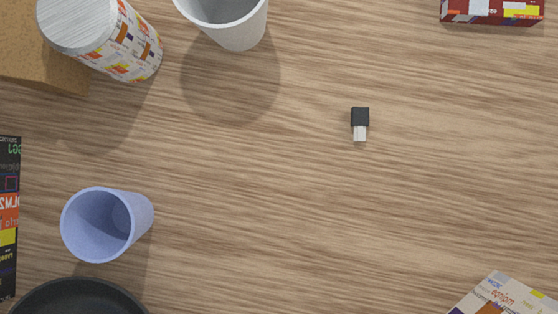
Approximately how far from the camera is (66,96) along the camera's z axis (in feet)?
1.499

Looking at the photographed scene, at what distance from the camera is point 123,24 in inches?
13.72

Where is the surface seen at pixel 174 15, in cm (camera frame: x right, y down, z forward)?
(-10.9, -14.7, 45.4)

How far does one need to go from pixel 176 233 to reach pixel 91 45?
20.4 centimetres

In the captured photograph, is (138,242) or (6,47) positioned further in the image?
(138,242)

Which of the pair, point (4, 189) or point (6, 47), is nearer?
point (6, 47)

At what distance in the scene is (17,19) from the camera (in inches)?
14.87

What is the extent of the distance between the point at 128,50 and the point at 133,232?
15.6cm

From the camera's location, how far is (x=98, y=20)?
13.09 inches

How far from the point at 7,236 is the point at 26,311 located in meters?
0.077

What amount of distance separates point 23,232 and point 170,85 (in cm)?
21.8

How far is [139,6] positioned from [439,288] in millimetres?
423

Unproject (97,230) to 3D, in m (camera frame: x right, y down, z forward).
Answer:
(-0.174, 0.070, 0.417)

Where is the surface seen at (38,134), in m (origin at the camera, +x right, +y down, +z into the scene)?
(-0.252, -0.023, 0.457)

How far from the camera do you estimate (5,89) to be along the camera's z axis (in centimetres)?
46.0

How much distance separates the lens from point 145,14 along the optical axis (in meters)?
0.456

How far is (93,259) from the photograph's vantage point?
37.0 cm

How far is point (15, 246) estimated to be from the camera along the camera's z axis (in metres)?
0.452

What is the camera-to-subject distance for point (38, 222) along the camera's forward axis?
17.91 inches

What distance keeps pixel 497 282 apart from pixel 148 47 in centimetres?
39.8
